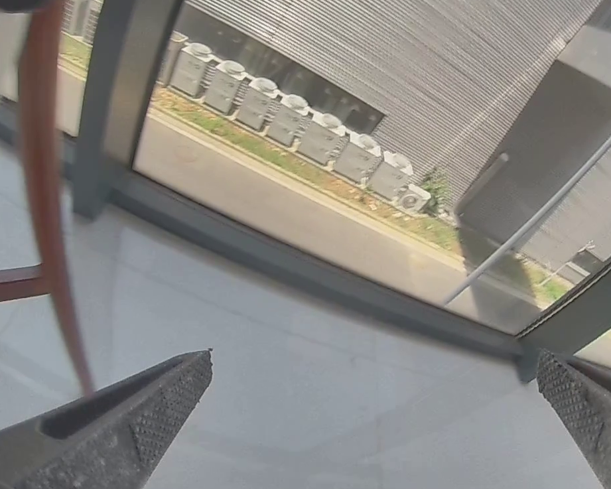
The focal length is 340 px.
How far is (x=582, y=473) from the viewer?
0.831 m

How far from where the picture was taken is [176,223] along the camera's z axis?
2.480 feet

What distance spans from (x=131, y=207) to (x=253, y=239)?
0.287 metres

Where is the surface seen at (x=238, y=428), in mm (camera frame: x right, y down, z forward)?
(-129, 338, 610)

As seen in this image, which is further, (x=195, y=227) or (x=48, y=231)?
(x=195, y=227)

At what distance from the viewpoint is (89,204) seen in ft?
2.171

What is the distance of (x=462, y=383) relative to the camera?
2.938 ft

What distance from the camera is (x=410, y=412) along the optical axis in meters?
0.778

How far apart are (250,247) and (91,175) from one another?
1.206 feet

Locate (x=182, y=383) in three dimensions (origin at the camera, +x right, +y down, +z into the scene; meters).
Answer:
(-0.033, 0.038, 0.090)

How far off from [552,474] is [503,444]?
0.777 feet

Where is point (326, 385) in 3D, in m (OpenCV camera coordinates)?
(0.040, 0.308, 0.739)

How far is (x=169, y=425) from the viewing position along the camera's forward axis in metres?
0.083

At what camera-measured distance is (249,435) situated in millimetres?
611

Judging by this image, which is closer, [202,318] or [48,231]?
[48,231]

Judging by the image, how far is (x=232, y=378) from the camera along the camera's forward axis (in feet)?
2.174

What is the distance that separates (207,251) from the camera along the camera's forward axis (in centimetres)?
80.5

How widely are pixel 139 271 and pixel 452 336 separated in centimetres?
82.3

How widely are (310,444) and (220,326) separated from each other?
293 mm

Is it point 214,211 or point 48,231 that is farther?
point 214,211
